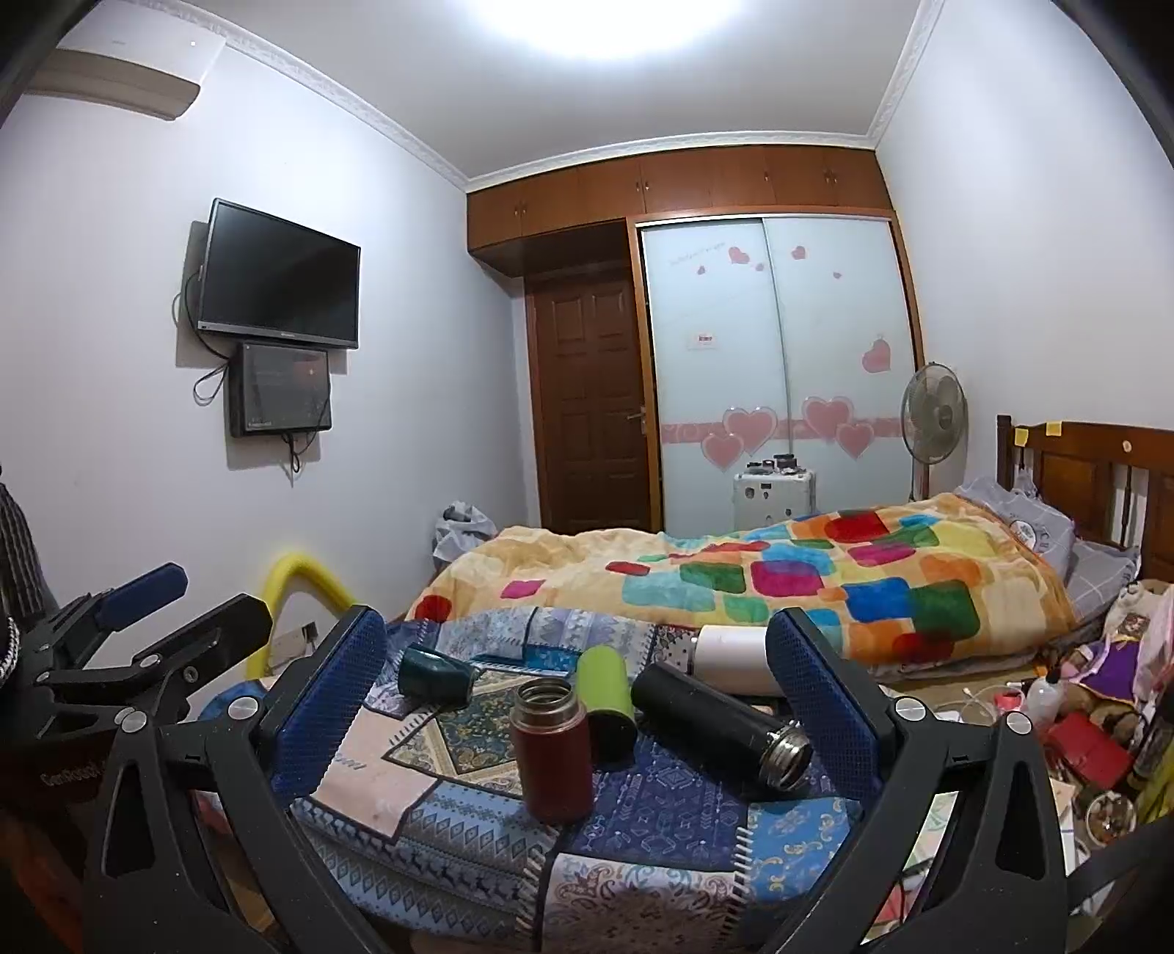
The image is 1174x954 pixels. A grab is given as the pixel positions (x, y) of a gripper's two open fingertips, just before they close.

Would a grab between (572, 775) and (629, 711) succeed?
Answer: No

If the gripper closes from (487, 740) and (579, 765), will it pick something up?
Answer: No

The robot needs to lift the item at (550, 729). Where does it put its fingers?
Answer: [[497, 732], [601, 721]]

